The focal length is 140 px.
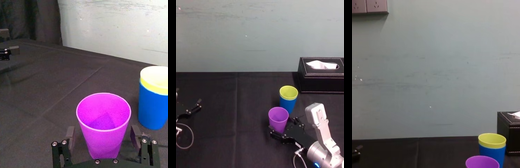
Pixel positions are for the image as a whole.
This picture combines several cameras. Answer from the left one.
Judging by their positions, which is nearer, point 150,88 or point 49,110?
point 150,88

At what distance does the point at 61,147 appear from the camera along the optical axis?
0.150 meters

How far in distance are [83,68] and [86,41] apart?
495 millimetres

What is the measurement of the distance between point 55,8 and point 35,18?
0.134 m

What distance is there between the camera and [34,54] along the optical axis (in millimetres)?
563

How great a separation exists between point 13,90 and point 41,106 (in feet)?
0.367

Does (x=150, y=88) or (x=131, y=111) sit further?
(x=131, y=111)

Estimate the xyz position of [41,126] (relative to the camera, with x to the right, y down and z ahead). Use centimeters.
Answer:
(-7.5, 7.7, 25.2)

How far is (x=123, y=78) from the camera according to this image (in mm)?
367

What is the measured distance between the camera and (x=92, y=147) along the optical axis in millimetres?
168

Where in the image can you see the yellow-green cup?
[163,83]

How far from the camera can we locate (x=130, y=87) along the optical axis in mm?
331

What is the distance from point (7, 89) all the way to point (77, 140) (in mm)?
243

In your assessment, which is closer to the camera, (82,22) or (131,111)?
(131,111)

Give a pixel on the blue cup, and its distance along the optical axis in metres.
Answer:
(157, 109), 0.191 metres

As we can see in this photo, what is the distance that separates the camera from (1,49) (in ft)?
0.973

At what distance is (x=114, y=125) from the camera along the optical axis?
0.201 m

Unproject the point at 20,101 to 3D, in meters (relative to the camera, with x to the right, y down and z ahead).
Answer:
(-0.142, 0.040, 0.316)

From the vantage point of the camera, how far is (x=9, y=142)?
231 mm
